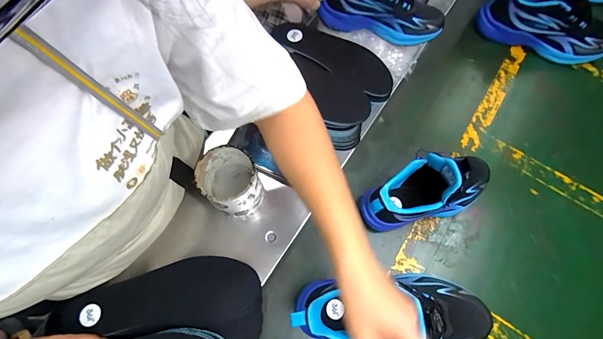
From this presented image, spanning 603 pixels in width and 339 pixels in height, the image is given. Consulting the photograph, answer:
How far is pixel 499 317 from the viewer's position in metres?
0.49

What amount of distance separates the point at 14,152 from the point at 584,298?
740mm

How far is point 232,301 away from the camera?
1.456ft

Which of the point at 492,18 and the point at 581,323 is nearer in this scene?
the point at 581,323

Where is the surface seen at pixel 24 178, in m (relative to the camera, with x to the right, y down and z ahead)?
(-0.165, 0.006, 0.183)

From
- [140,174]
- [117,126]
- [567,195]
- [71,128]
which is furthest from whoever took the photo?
[567,195]

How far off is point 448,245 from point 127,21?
21.41 inches

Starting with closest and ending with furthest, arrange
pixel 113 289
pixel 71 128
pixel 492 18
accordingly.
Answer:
pixel 71 128
pixel 113 289
pixel 492 18

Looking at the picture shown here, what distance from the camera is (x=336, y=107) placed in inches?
19.03

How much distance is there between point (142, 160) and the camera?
0.25m

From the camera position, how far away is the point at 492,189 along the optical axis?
1.847 feet

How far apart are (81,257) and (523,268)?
0.62 meters

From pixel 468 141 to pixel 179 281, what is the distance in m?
0.57

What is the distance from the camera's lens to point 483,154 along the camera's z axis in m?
0.59

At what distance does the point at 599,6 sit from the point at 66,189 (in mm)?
1133

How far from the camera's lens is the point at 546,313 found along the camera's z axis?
0.49 metres

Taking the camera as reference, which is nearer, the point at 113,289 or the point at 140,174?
the point at 140,174

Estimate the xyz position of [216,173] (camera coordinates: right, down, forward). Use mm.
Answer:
(-134, 7, 483)

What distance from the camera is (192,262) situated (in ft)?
1.49

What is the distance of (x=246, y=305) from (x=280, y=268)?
3.20 inches

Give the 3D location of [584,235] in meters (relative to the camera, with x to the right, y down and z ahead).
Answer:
(0.496, 0.116, 0.537)

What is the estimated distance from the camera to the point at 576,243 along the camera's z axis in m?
0.53

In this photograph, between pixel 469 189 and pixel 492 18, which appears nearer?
pixel 469 189
